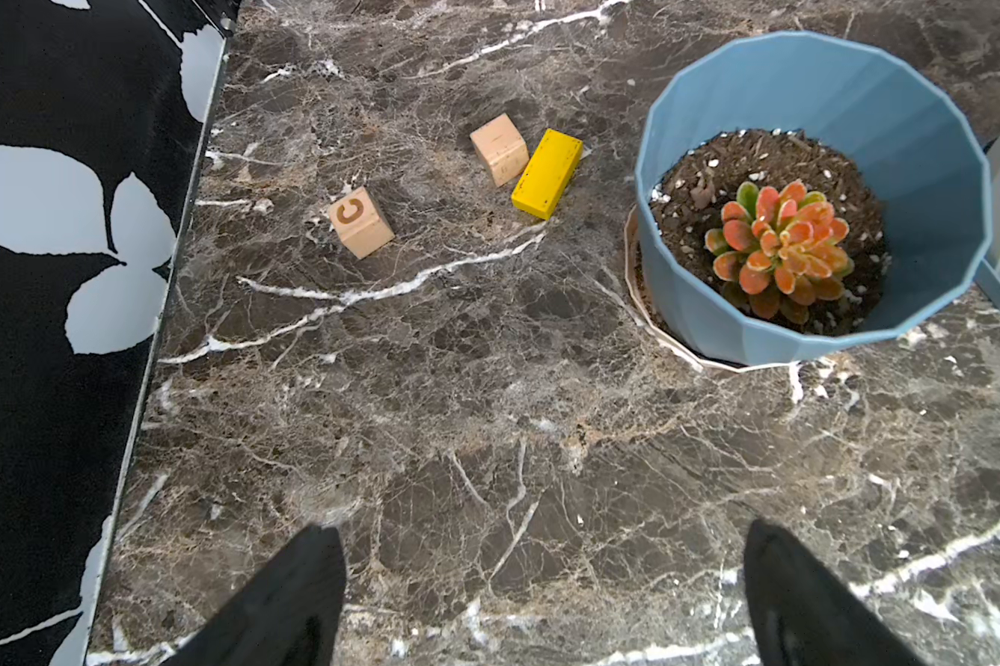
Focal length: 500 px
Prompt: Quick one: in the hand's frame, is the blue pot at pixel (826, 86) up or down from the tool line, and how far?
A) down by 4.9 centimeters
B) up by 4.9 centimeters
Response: B

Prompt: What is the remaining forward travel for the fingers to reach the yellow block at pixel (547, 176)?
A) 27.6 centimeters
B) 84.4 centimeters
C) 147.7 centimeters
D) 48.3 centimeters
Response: A

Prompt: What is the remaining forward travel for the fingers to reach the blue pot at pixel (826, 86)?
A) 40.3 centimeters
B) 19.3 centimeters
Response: B

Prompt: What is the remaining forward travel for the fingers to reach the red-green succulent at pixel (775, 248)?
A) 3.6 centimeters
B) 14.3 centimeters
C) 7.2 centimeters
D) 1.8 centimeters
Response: B

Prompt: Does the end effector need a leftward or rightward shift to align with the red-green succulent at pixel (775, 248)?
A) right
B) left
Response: A

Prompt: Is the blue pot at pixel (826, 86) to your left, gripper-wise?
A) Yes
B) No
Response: B

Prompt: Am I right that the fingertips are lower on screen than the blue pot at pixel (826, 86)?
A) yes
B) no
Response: A

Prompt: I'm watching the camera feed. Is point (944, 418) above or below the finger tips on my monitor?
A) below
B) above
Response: B

